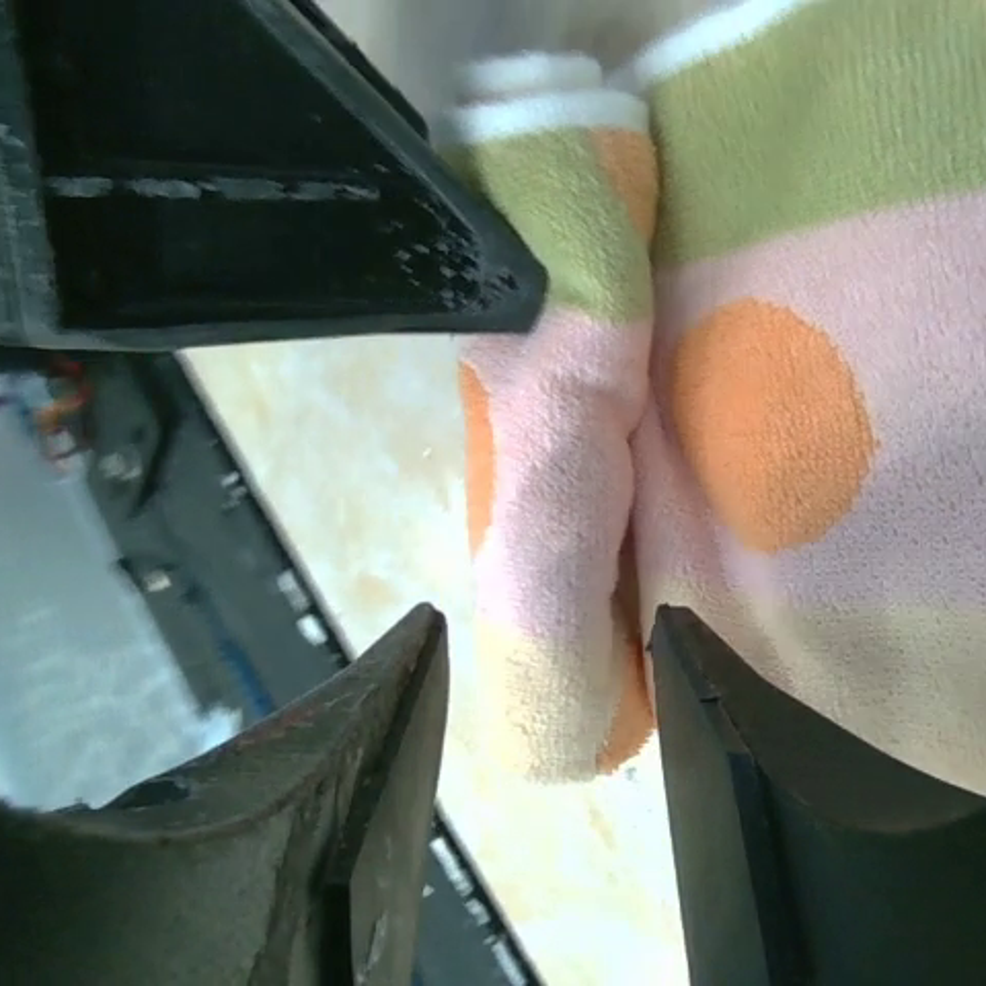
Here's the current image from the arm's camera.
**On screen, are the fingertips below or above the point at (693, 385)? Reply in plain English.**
The fingertips appear below the point at (693, 385) in the camera image.

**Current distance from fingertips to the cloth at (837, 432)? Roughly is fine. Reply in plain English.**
About 55 mm from the cloth.

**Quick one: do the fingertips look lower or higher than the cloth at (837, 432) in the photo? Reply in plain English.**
The fingertips are lower in the photo.

